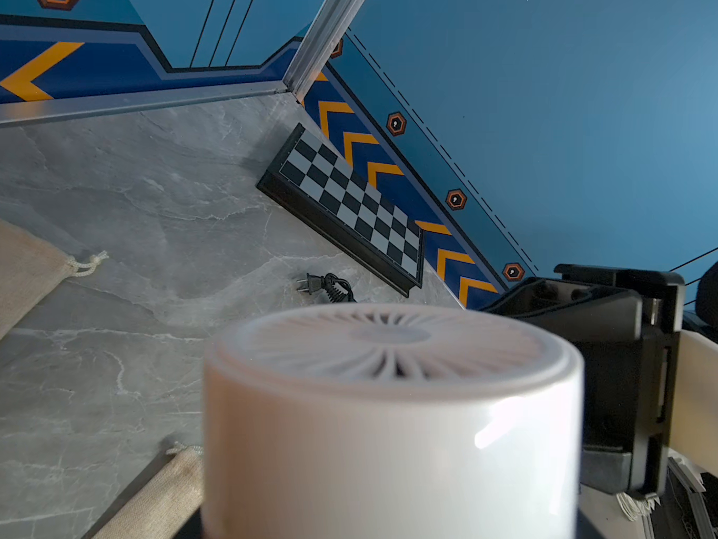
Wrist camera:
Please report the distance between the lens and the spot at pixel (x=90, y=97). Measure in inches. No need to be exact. 19 in
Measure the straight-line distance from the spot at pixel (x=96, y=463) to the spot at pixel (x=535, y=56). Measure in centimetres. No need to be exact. 76 cm
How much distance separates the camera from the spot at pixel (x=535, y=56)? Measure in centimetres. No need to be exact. 59 cm
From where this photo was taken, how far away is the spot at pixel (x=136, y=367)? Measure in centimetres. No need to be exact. 35 cm
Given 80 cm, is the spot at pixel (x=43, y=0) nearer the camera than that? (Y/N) Y
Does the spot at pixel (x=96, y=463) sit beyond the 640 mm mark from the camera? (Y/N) N
